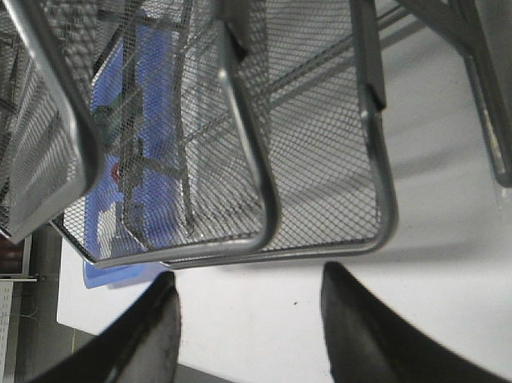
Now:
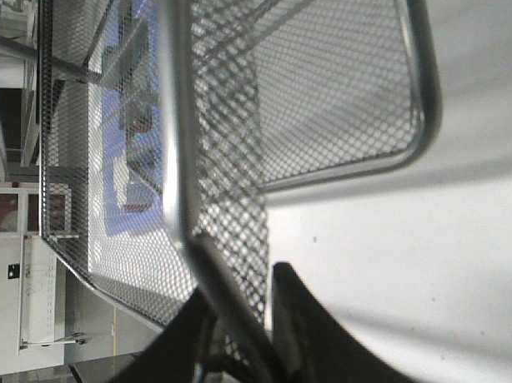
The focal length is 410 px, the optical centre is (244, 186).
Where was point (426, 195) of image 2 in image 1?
[387, 275]
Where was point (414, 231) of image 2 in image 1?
hidden
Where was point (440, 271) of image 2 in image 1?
hidden
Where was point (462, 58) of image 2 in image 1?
[413, 177]
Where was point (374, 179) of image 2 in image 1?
[348, 259]
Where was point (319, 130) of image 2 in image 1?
[304, 214]
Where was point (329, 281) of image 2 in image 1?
[309, 342]
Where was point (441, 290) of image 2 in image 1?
hidden
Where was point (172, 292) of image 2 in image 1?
hidden
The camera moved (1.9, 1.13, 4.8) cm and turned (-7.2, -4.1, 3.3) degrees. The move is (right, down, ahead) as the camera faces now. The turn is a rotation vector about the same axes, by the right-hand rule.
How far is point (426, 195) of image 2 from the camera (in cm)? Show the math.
Same point in image 1: (387, 275)
Lens distortion: small
With the camera's turn undone = (387, 275) rotated by (7.2, 4.1, -3.3) degrees = (421, 215)
Shift in y = 215 − 195 = 20 px
Pixels from centre = 215 − 186 = 29 px
Depth = (focal length × move down − pixels from centre × move ahead) ÷ shift = (410 × 1.13 − 29 × 4.8) ÷ 20 = (463.3 − 139.2) ÷ 20 = 324.1 ÷ 20 = 16.2 cm
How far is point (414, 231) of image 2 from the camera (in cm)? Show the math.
Same point in image 1: hidden, so can't triangulate
Estimated depth ≈ 17.1 cm
